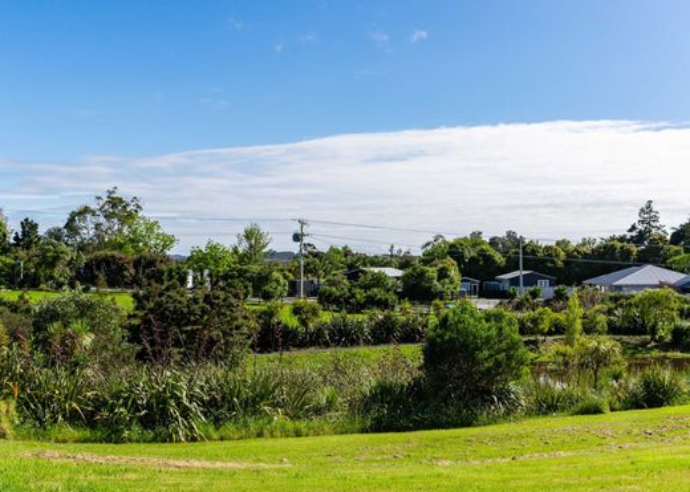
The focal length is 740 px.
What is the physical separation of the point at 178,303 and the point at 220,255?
43.0 m

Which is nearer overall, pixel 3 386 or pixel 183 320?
pixel 3 386

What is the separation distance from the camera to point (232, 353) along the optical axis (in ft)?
71.1

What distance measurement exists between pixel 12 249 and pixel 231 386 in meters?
62.3

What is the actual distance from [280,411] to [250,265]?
45380mm

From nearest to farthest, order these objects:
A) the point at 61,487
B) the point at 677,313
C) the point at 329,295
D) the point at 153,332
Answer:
the point at 61,487
the point at 153,332
the point at 677,313
the point at 329,295

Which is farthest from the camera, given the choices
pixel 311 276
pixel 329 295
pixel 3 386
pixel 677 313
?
pixel 311 276

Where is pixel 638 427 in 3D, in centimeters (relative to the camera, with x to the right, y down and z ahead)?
(523, 324, 1297)

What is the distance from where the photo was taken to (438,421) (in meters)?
15.4

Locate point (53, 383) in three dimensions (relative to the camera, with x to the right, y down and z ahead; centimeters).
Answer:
(-571, 271, 1435)

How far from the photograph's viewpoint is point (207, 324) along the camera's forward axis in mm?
22353

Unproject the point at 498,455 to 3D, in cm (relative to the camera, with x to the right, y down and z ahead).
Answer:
(228, 311, 1081)

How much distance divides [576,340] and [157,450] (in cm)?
2561

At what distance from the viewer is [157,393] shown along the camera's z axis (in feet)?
45.7

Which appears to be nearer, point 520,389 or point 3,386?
point 3,386

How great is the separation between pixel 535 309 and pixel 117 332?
3115cm

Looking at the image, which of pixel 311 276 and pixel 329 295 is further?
pixel 311 276

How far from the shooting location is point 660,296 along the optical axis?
1725 inches

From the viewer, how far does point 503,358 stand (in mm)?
16453

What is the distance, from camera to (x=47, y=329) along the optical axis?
22.6 metres

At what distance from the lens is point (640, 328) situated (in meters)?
45.3

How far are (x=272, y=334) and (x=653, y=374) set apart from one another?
2041 cm

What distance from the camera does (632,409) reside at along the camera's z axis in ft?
58.0
